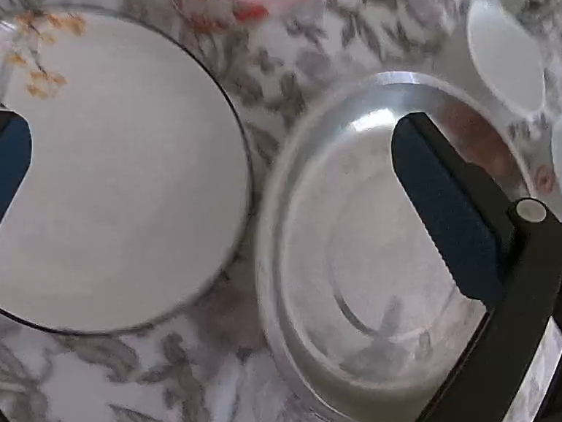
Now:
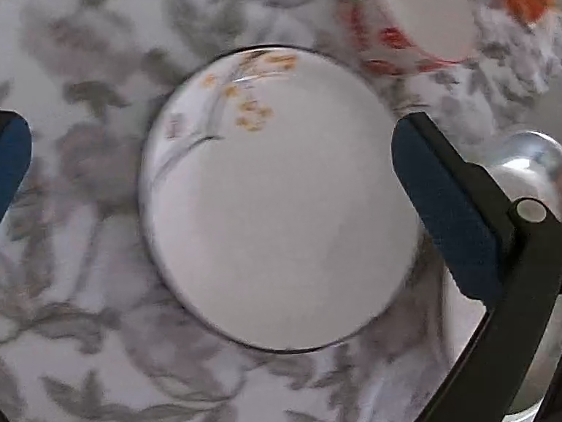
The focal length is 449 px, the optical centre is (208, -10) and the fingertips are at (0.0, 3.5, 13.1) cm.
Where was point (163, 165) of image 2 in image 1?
out of view
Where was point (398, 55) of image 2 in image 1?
[210, 4]
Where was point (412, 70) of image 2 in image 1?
[233, 20]
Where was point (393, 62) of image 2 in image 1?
[209, 14]
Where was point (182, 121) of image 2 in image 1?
out of view
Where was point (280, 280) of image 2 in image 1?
[80, 256]
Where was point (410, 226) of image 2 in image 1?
[238, 192]
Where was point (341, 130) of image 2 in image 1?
[148, 92]
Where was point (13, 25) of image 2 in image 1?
out of view
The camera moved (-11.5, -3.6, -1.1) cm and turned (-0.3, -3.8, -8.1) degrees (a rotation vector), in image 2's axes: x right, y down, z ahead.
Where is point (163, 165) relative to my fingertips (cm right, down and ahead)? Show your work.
In image 1: out of view, so can't triangulate
Estimated depth ≈ 22.6 cm
Right of the camera ≈ -2.4 cm
Down from the camera ≈ 9.3 cm
From the fingertips = (right, down, depth) - fingertips = (-2.4, 9.3, 22.6) - (0.0, 3.5, 13.1) = (-2.4, 5.8, 9.5) cm
Between the fingers? no
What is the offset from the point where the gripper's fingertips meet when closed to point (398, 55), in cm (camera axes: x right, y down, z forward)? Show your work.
In image 1: (210, 4)
Lens distortion: too large to triangulate
Estimated depth ≈ 29.1 cm
Right of the camera ≈ 13.3 cm
Down from the camera ≈ 4.5 cm
From the fingertips = (right, down, depth) - fingertips = (13.3, 4.5, 29.1) - (0.0, 3.5, 13.1) = (13.3, 1.0, 16.0) cm
Between the fingers? no
